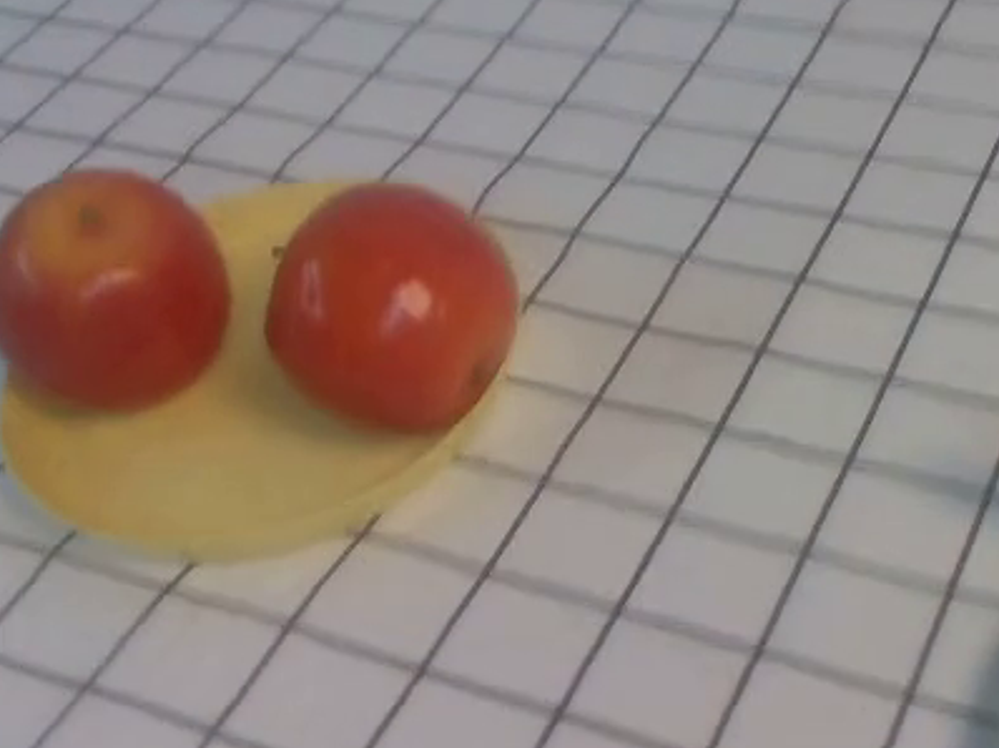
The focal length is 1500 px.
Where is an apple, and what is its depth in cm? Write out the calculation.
Location: (106, 297)
Endpoints: (105, 169), (105, 407)
Apparent size = 407 - 169 = 238 px
Real size ≈ 8.0 cm
Distance from the camera = focal length · real size / apparent size = 1500 · 8.0 / 238 = 50.4 cm
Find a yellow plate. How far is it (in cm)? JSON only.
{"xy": [234, 468], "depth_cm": 49.9}
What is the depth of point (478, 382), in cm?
49.4
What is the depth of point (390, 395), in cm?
47.7
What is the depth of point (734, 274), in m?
0.552
